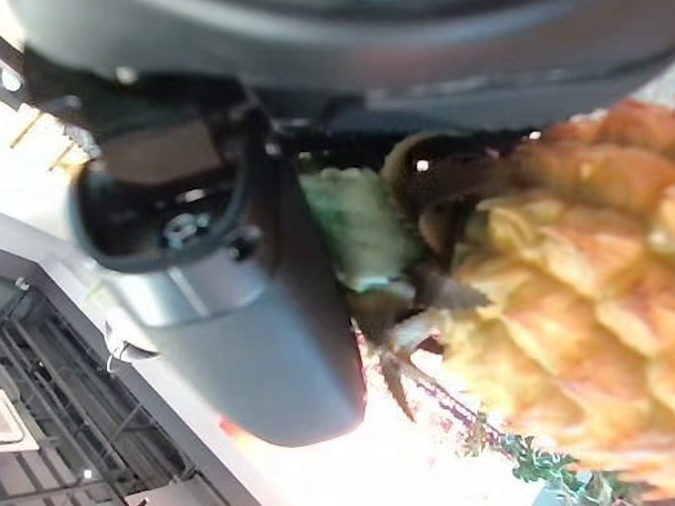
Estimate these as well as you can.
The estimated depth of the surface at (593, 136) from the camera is 8.5 cm.
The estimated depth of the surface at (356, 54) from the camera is 4.8 cm.
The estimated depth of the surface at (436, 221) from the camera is 8.8 cm.
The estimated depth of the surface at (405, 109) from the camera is 5.8 cm.
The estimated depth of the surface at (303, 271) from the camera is 7.1 cm.
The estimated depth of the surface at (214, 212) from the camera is 5.9 cm.
